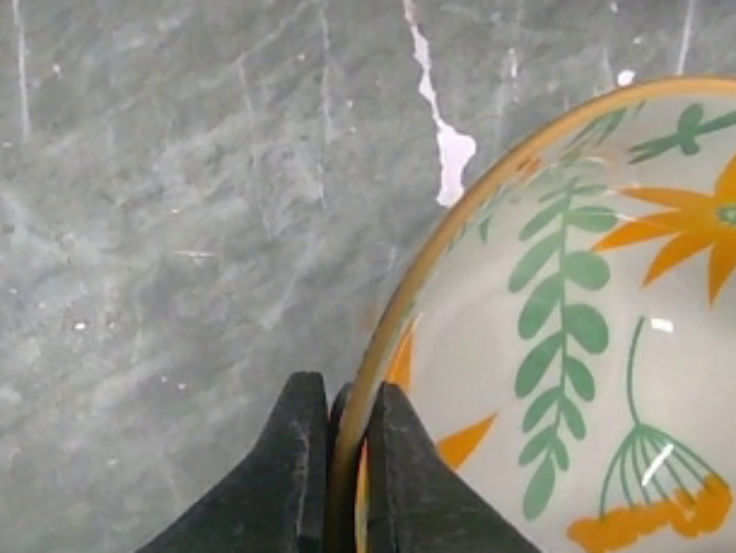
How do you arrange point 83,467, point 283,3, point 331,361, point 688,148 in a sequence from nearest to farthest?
1. point 688,148
2. point 283,3
3. point 83,467
4. point 331,361

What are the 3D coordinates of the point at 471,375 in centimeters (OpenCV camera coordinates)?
(2.0, 1.9, 17.9)

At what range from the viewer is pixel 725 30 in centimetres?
39.5

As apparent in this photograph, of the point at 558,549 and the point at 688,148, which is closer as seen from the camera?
the point at 688,148

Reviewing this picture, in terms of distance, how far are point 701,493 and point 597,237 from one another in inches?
2.26

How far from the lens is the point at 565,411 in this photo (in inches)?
7.48

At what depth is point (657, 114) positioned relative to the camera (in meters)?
0.143

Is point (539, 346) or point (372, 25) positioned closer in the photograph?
point (539, 346)

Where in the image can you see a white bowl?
(676, 334)

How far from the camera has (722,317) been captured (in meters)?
0.185

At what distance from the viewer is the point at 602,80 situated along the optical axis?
0.381 m

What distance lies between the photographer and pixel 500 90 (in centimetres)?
36.6

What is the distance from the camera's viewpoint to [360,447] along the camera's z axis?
0.111m

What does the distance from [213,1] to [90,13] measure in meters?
0.041

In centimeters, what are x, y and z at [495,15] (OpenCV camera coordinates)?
(4.8, -9.8, 35.6)

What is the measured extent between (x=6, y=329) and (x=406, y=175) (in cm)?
15.6

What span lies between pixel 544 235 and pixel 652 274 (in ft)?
0.083

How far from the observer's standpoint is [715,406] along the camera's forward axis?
190 millimetres
